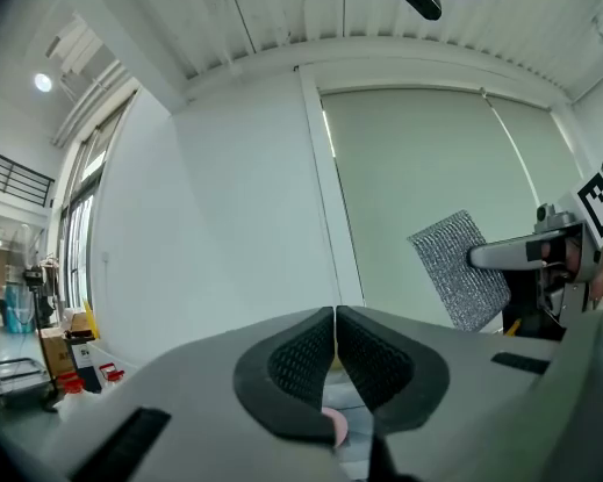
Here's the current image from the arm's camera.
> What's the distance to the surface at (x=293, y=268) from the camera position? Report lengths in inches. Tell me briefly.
Its depth is about 32.1 inches.
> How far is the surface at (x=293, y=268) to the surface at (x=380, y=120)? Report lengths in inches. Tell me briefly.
About 45.3 inches, straight-line.
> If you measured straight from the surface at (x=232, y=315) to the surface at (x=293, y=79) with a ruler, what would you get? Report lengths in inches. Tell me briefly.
About 63.3 inches, straight-line.
